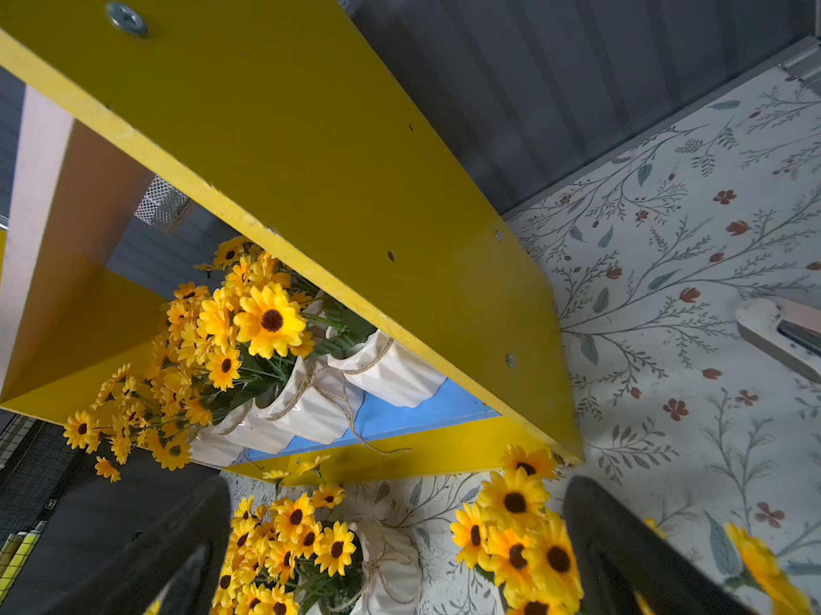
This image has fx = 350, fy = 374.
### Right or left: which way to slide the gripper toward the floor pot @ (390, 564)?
Easy: left.

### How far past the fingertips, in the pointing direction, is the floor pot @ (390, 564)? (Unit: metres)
0.134 m along the approach axis.

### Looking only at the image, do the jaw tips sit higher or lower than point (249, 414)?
The jaw tips are lower in the image.

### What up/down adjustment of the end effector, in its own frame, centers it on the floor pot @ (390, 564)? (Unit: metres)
It's 0.282 m down.

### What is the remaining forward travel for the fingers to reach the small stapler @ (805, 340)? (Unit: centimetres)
14.5 cm forward.

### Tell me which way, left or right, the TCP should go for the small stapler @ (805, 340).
Right, judging by the image.

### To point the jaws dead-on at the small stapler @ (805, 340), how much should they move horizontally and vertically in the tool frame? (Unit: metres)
Go 0.281 m right and 0.043 m down.

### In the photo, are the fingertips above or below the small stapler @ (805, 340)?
In the photo, the fingertips are below the small stapler @ (805, 340).

